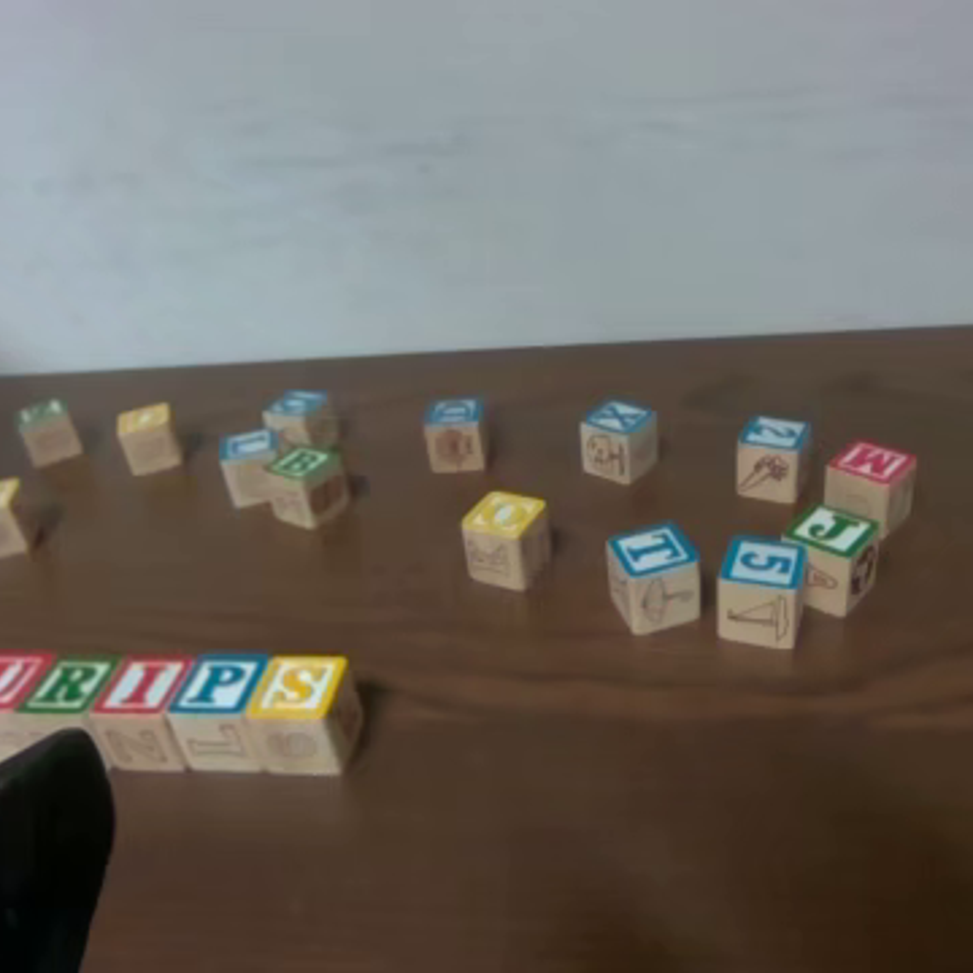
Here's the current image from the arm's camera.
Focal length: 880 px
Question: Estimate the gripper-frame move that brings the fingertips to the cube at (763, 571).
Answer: Right: 0.087 metres, down: 0.101 metres, forward: 0.222 metres

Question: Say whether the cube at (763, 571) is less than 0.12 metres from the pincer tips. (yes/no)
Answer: No

